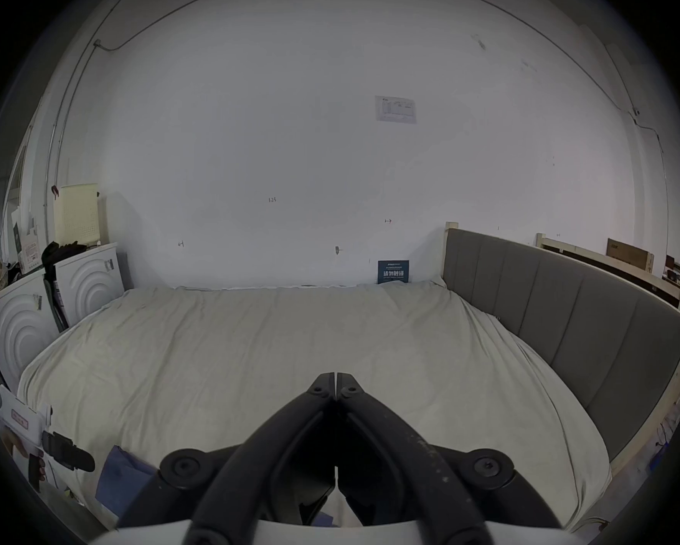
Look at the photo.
**How far off is point (271, 207) from whoever took this picture? In inches, please. Roughly is fine.**
43

**I need to know: is point (416, 275) over 100 inches from the camera?**
no

**In terms of distance from the camera, does point (345, 195) exceed point (248, 347)?**
yes

**How far from the camera would you say point (471, 128) is? In inches, please. Roughly is fine.**
38

**Please determine how far apart point (416, 275) and point (248, 347) are. In inches, please. Roughly is fine.**
38

